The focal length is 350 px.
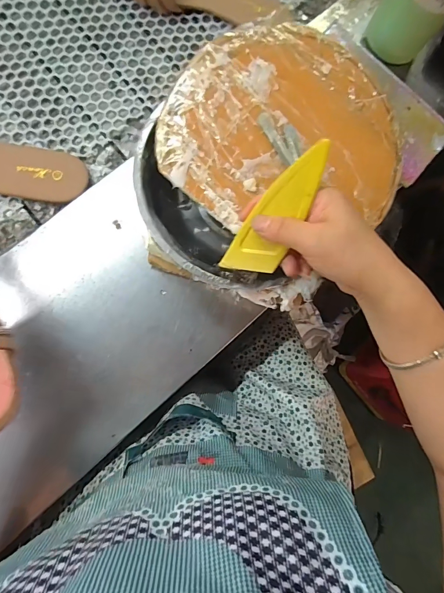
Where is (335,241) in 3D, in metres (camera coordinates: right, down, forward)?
(0.086, -0.042, 0.265)

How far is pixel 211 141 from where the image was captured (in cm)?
35.4

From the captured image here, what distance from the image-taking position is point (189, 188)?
13.69 inches

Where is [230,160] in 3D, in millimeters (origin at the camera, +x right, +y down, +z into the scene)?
(9, -138, 355)

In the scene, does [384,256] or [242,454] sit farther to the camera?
[242,454]

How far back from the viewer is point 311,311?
950mm

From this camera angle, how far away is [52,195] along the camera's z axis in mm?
424

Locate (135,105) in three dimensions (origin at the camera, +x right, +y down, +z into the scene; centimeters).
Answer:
(-11.2, -24.7, 45.5)

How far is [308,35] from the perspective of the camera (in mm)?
372

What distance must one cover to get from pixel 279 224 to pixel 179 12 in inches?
15.45

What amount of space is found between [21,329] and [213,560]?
0.302 m

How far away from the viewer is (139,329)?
0.400m

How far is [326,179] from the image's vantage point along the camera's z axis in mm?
363

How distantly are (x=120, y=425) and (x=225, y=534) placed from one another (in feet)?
0.687

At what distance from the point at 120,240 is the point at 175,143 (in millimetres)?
129

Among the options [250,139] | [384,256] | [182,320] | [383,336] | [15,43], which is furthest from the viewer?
[15,43]

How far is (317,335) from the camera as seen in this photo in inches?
42.05

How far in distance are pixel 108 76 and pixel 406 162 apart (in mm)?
399

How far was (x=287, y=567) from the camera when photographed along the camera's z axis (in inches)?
8.25

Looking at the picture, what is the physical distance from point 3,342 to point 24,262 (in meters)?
0.129

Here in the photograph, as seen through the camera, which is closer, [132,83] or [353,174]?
[353,174]

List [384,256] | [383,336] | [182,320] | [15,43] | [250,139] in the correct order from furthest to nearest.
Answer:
[15,43]
[182,320]
[250,139]
[383,336]
[384,256]

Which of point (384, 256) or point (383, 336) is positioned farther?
point (383, 336)
